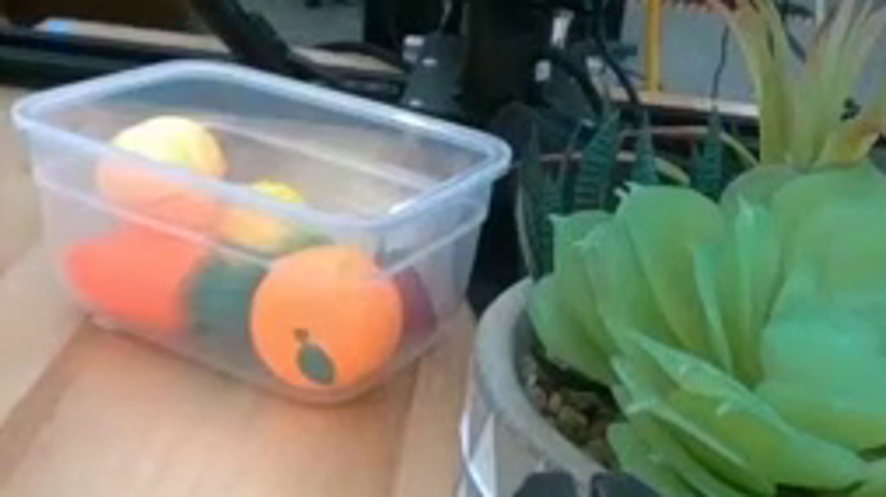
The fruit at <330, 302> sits 15.8in from the camera.
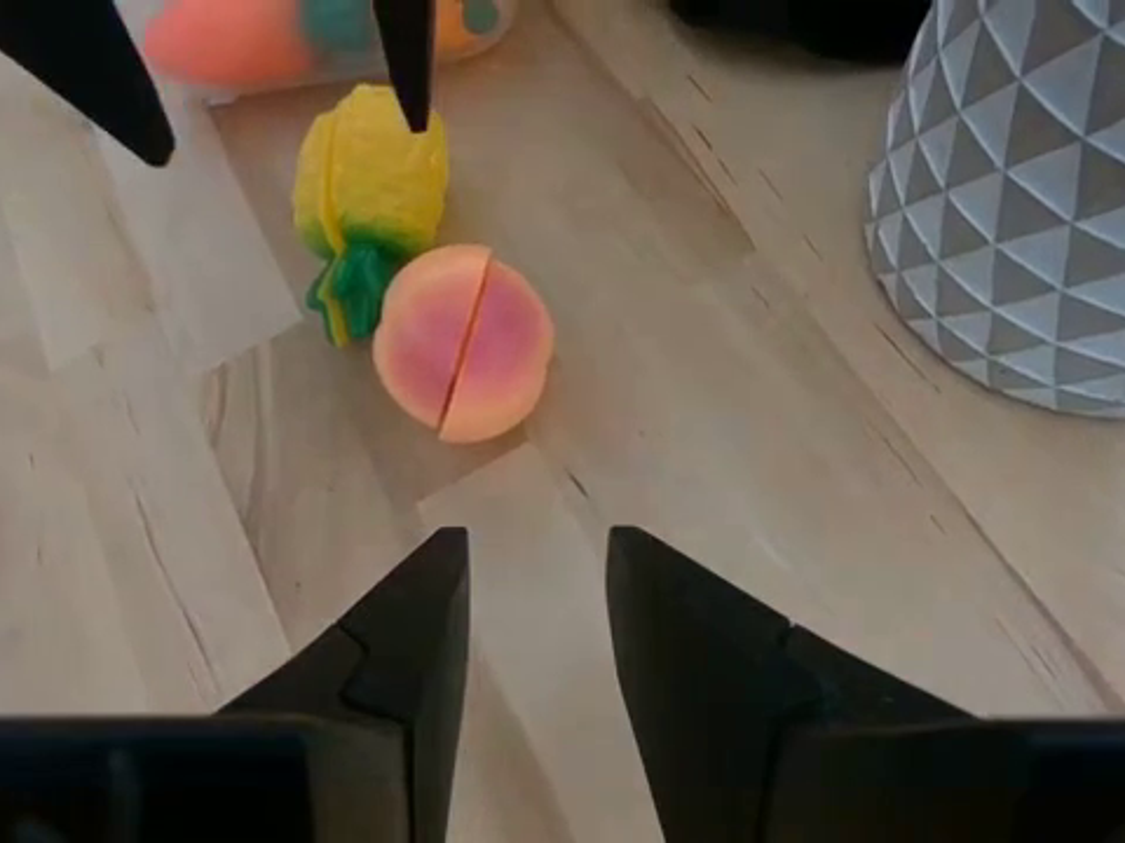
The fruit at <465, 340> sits 7.8in from the camera.
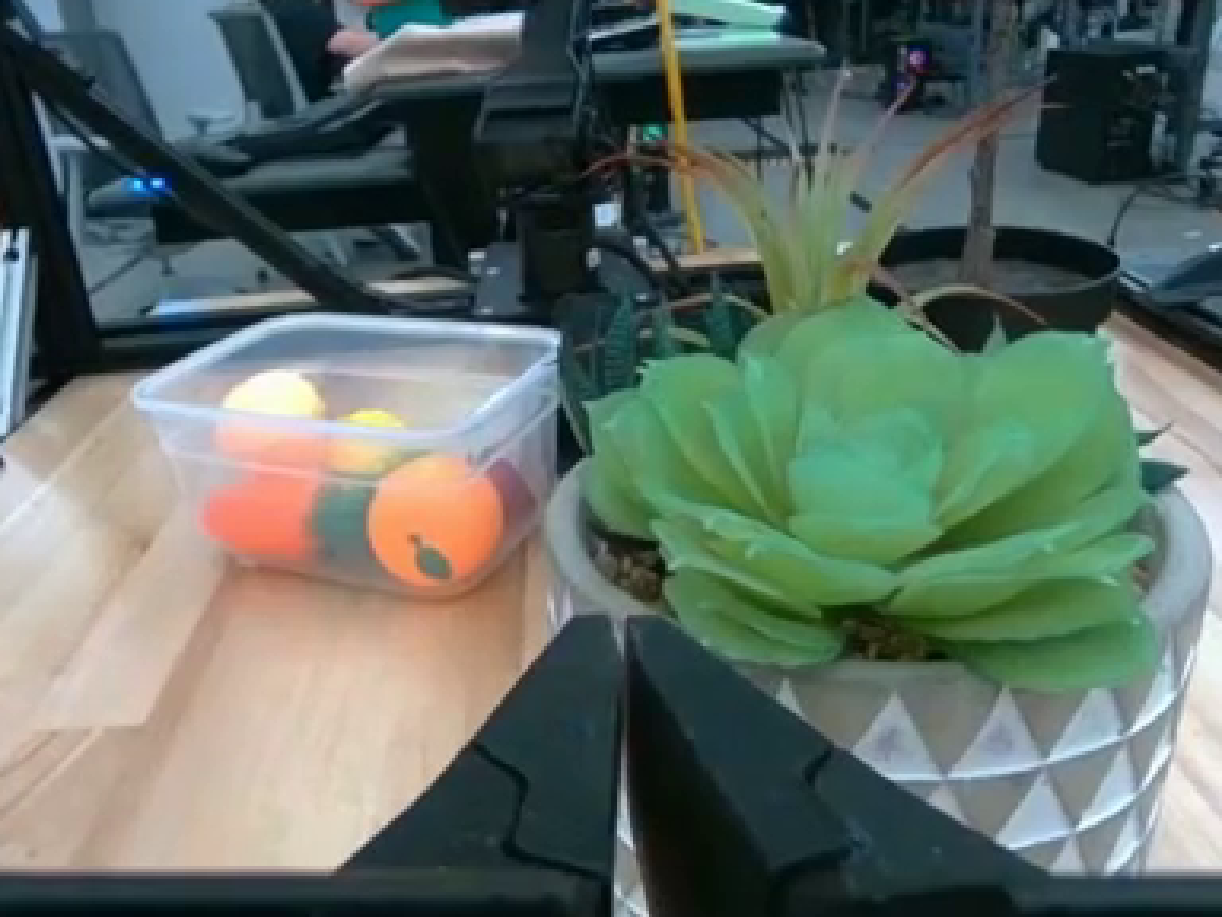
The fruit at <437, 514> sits 16.1in from the camera.
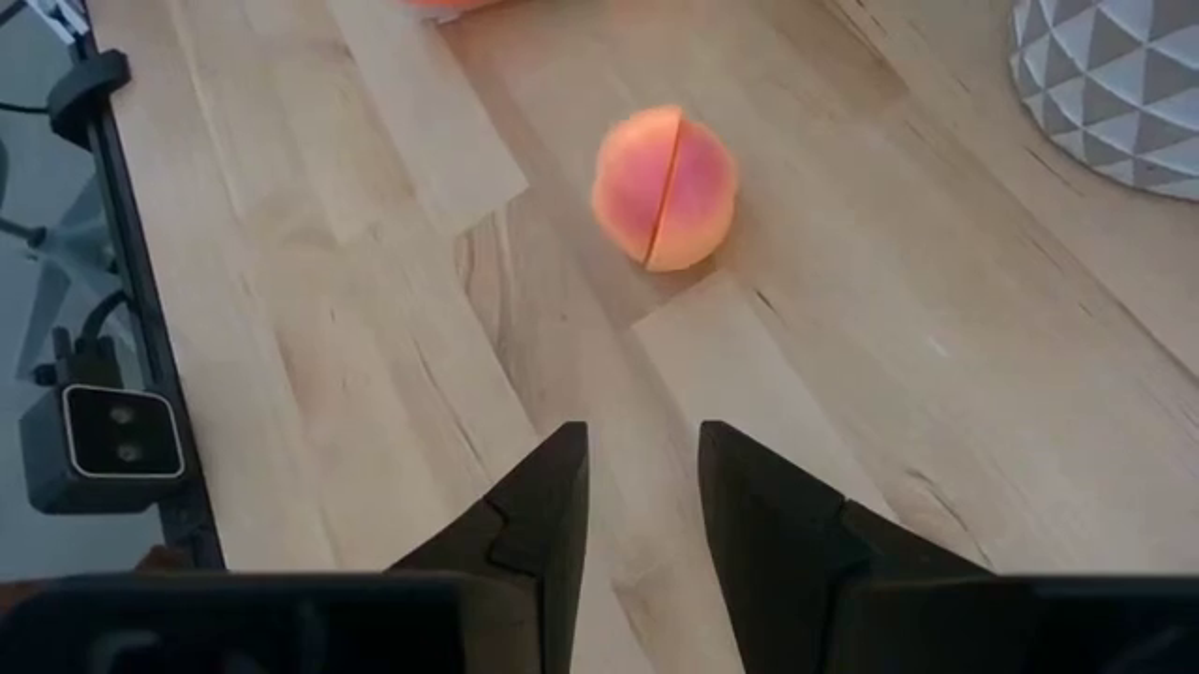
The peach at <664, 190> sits 7.6in from the camera.
